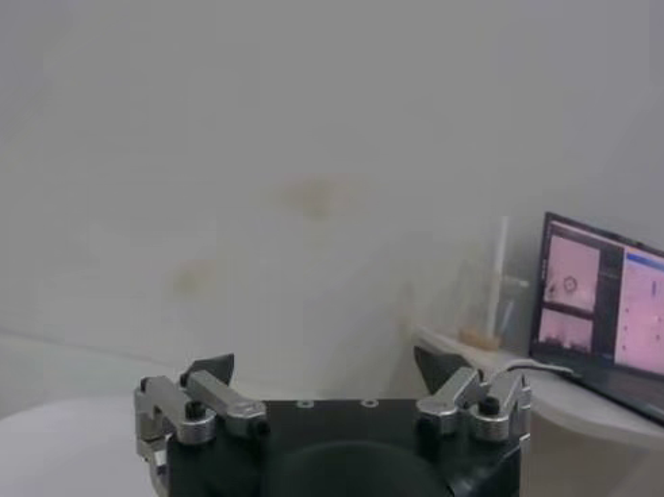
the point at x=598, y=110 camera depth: 881 millimeters
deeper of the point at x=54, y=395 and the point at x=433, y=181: The point at x=433, y=181
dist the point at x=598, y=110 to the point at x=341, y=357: 678 millimeters
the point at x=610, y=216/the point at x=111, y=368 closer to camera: The point at x=111, y=368
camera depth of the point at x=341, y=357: 778 millimeters
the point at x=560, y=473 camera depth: 816 millimeters
